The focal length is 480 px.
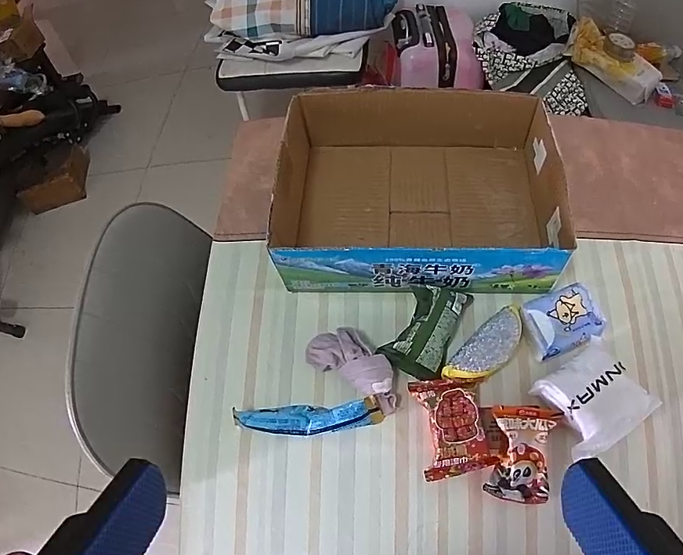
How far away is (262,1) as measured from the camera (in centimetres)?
114.1

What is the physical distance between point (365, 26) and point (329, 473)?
1.144 m

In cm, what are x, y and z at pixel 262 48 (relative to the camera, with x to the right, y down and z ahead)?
(-22.1, -63.6, 121.7)

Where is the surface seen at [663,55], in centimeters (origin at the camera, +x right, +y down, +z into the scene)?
(93.6, -68.8, 108.4)

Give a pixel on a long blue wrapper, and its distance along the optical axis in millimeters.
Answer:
[309,419], 507 millimeters

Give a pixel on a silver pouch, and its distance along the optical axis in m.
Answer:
(483, 344), 0.509 m

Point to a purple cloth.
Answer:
(348, 358)

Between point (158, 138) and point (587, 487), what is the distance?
6.453 feet

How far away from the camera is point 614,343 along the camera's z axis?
52.0 cm

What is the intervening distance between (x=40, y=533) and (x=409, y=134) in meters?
1.514

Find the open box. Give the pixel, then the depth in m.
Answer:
(423, 196), 0.638 m

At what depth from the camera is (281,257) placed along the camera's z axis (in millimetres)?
508

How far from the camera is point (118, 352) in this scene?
19.64 inches

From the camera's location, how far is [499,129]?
63.2 centimetres

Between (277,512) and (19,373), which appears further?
(19,373)

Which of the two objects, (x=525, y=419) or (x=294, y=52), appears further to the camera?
(x=294, y=52)

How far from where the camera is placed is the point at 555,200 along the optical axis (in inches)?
20.93

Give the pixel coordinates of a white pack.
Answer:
(599, 403)

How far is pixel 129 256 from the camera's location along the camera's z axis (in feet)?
1.792

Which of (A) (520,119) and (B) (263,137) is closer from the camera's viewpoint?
(A) (520,119)

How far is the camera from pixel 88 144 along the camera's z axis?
1.846 m

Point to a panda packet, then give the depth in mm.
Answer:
[521,454], 449 mm

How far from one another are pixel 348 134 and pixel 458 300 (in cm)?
29.5
